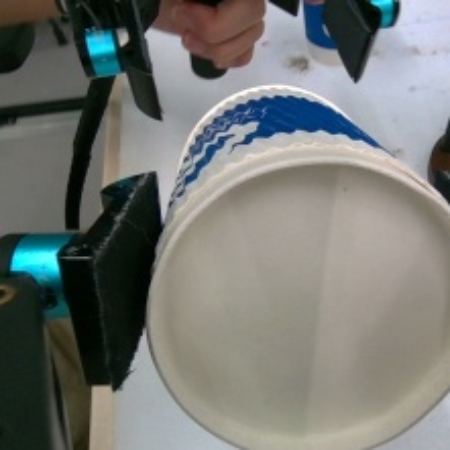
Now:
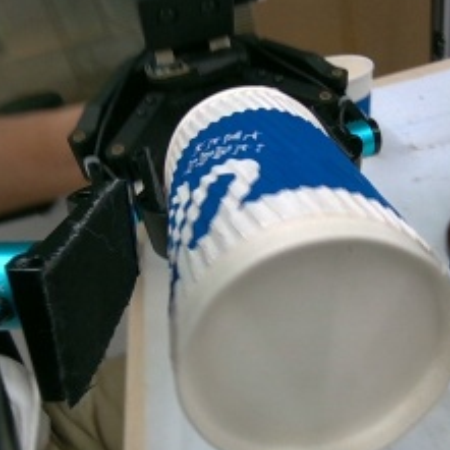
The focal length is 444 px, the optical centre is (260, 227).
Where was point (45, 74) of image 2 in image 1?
out of view
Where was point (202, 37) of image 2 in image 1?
out of view
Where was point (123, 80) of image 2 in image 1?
out of view
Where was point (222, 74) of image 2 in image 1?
out of view
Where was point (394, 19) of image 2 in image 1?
out of view
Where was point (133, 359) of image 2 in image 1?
hidden
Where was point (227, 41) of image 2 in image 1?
out of view
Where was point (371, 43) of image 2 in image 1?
out of view
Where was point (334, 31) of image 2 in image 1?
out of view
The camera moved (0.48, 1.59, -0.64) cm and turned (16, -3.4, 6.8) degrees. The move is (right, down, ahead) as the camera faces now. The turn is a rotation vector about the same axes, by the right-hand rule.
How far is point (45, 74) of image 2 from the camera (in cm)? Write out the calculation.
Same point in image 1: out of view, so can't triangulate
Estimated depth ~ 233.0 cm
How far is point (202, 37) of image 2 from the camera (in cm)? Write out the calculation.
Same point in image 1: out of view, so can't triangulate
Estimated depth ~ 21.0 cm
